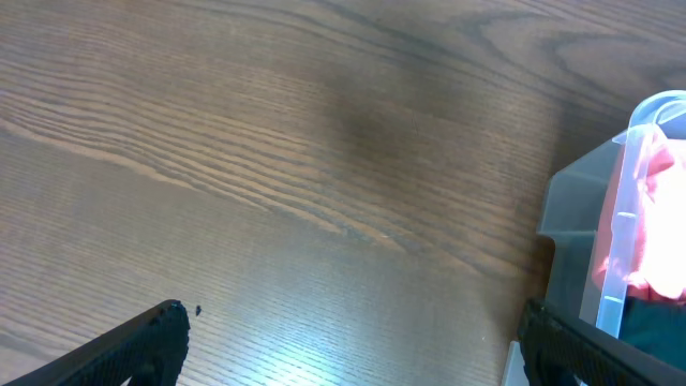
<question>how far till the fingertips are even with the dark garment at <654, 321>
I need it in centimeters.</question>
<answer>about 7.2 cm</answer>
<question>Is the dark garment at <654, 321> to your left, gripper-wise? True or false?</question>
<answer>false</answer>
